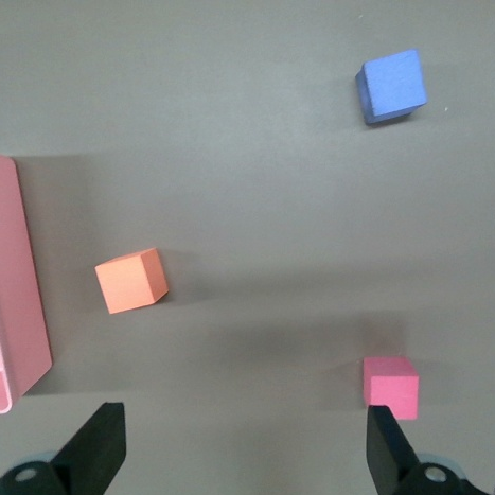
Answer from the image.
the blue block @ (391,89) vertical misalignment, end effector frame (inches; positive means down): -8.7
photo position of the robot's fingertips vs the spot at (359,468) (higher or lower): higher
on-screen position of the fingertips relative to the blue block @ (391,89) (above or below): below
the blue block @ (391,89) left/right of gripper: right
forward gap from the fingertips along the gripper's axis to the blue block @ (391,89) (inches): 11.9
